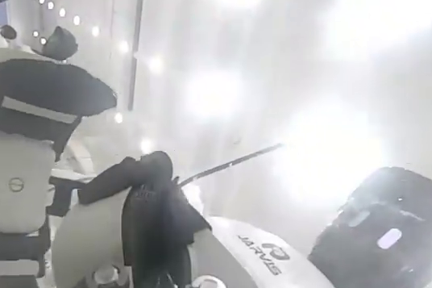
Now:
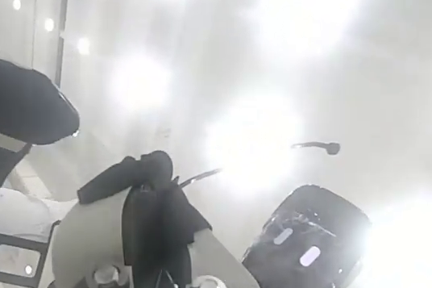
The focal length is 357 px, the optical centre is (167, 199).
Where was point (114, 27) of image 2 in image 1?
[184, 43]
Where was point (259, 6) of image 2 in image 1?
[334, 7]
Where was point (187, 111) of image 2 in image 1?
[257, 120]
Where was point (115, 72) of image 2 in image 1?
[185, 86]
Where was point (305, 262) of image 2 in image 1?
[383, 245]
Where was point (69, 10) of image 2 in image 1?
[142, 31]
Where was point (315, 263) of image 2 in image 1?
[395, 246]
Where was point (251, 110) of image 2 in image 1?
[326, 115]
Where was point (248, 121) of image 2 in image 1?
[323, 127]
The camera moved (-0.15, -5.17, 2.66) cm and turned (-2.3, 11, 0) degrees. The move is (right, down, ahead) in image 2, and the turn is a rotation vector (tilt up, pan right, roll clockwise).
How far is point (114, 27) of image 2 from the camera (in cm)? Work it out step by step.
In image 1: (184, 43)
Lens distortion: small
Without the rotation = (184, 43) rotated by (2.3, -11, 0) degrees = (115, 24)
Shift in y = 24 - 27 = -3 px, too small to triangulate
Estimated depth: about 492.5 cm
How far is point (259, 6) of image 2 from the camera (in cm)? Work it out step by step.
In image 1: (334, 7)
Lens distortion: small
Without the rotation = (334, 7) rotated by (2.3, -11, 0) degrees = (259, 2)
Shift in y = 2 - 6 = -4 px, too small to triangulate
Estimated depth: about 386.3 cm
